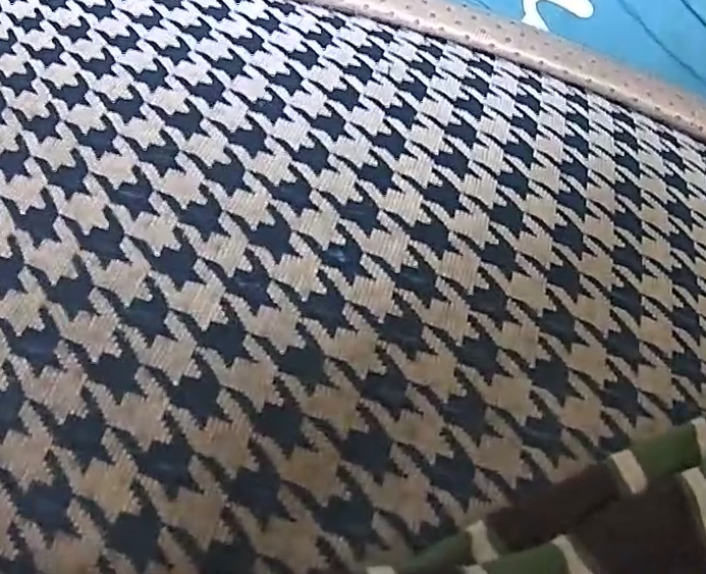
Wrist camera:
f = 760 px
Prompt: In this picture, how far from the camera is the spot at (138, 476)? Reply in plain English.
Response: I'd say 7 in.

Prompt: What distance separates the spot at (30, 542) from the camera? Reply in plain English.
Response: Roughly 6 in from the viewpoint.

Prompt: Tell me the distance from the viewpoint to the spot at (151, 275). Reply in plain English.
Response: The depth is 9 in.

Prompt: distance from camera to the spot at (199, 271)? Reply in plain English.
Response: 9 in from the camera.

Prompt: If I drew a straight line from the spot at (151, 275) to the spot at (232, 428), how long would it be? Reply in plain English.
Response: Straight line: 2 in.

Prompt: How far into the scene is the spot at (321, 539), counting from the camera? Reply in plain English.
Response: Looks like 7 in.

